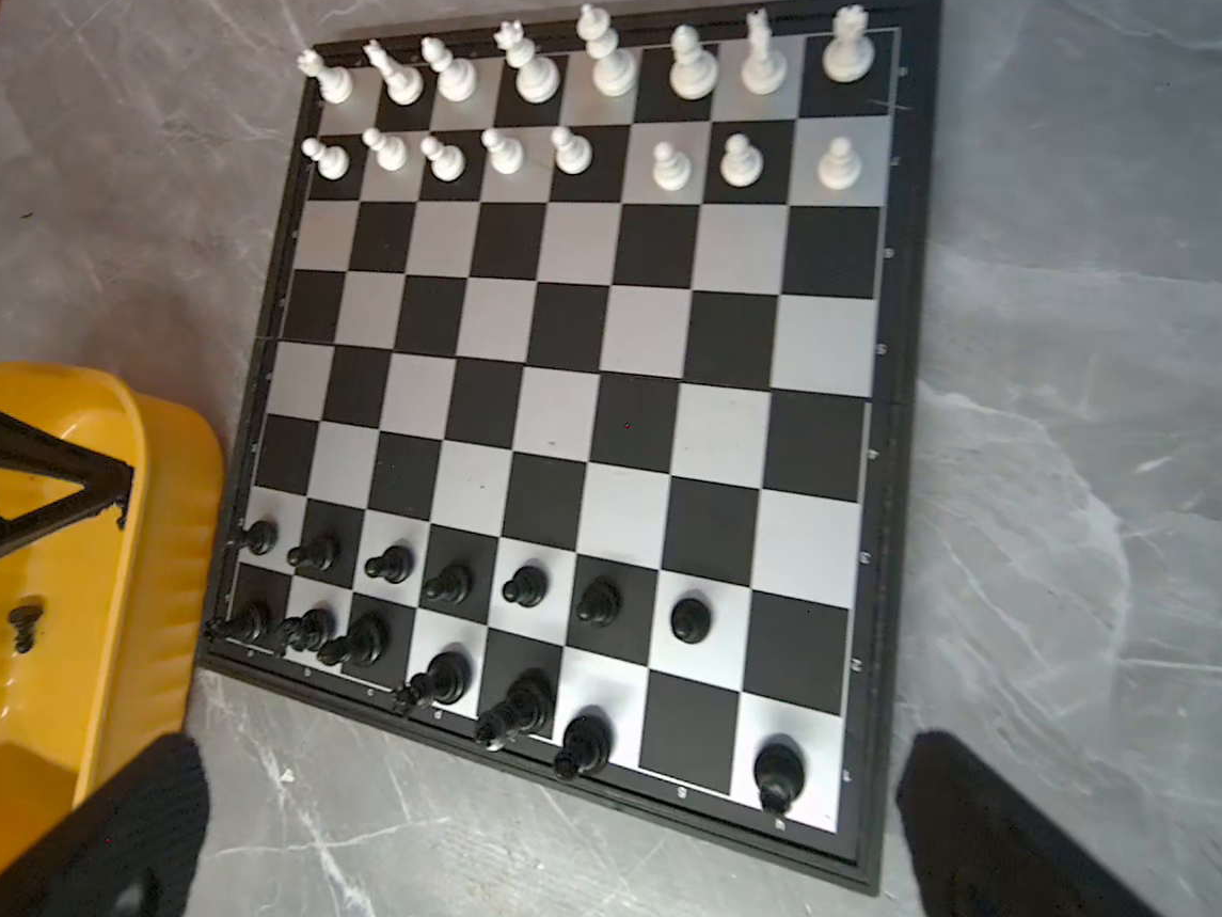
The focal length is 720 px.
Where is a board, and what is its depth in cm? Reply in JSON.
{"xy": [585, 376], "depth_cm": 31.4}
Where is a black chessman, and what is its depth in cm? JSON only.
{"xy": [442, 683], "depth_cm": 30.0}
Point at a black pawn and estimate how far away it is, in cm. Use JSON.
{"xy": [585, 745], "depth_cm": 27.6}
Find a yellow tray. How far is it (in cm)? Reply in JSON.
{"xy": [1, 732], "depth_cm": 42.5}
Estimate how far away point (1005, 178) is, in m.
0.286
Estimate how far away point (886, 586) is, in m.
0.258
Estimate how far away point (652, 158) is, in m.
0.320
